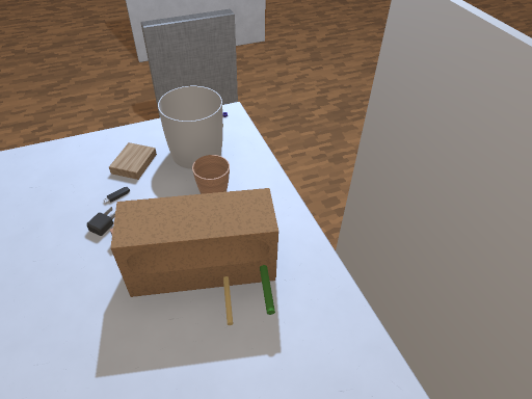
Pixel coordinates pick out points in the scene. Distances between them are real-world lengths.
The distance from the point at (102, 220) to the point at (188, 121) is 189 millimeters.
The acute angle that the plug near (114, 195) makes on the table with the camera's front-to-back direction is 47°.
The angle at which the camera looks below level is 46°.
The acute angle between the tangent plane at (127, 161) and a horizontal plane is 0°.
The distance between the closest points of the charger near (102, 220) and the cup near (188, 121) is 130 millimeters.
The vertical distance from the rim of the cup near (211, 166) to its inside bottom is 46 millimeters.
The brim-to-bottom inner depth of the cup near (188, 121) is 94 millimeters.
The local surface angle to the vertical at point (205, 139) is 3°.
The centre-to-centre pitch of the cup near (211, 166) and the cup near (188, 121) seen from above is 100 millimeters.
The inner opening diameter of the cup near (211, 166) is 52 millimeters.
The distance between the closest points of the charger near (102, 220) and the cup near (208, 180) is 119 millimeters.
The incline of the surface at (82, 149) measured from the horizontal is 0°.
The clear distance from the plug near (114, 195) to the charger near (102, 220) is 20 millimeters.
